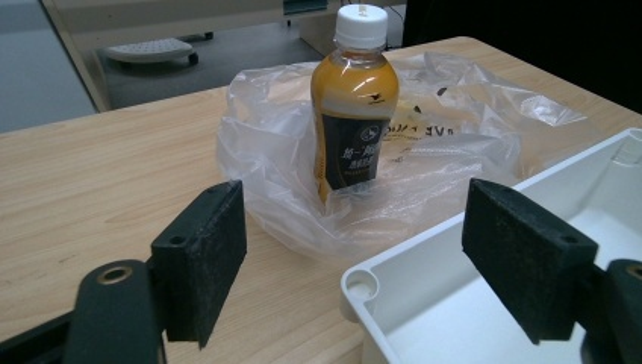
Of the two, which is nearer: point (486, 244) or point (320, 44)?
point (486, 244)

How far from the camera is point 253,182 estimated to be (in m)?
0.205

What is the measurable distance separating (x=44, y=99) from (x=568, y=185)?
4.976ft

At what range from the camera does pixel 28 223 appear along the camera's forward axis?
0.274 meters

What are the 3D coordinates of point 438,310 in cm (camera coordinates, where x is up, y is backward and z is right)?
(-9.2, -23.5, 8.4)

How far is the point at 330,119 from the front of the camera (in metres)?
0.214

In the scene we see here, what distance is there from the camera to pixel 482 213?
91 millimetres

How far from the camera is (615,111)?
449 mm

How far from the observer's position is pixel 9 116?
1.147 meters

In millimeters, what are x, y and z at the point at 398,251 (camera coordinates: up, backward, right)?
(-37, -176, 41)

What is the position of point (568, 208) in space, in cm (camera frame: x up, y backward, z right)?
(-2.3, -28.5, 21.6)

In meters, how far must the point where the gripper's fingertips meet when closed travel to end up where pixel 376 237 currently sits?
0.071

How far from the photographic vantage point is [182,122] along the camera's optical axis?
1.273 feet

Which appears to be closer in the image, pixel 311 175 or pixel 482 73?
pixel 311 175

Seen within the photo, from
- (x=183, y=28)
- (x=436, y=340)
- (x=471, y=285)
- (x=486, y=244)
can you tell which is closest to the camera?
(x=486, y=244)

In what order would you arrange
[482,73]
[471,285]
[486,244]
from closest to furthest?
1. [486,244]
2. [471,285]
3. [482,73]

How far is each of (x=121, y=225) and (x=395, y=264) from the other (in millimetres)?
232

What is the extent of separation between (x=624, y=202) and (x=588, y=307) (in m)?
0.310

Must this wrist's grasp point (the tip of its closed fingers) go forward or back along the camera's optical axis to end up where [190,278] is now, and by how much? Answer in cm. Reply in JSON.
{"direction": "back", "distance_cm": 4.7}

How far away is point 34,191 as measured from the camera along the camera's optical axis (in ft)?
0.983

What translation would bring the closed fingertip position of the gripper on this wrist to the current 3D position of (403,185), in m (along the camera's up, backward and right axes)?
(0.005, -0.083, 0.039)

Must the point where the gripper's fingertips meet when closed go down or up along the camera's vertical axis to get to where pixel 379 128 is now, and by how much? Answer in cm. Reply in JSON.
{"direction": "up", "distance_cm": 4.4}

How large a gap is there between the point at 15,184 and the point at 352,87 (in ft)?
1.078

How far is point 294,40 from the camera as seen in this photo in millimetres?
2057

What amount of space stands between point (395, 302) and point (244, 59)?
6.094 feet

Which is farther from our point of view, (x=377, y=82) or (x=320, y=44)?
(x=320, y=44)
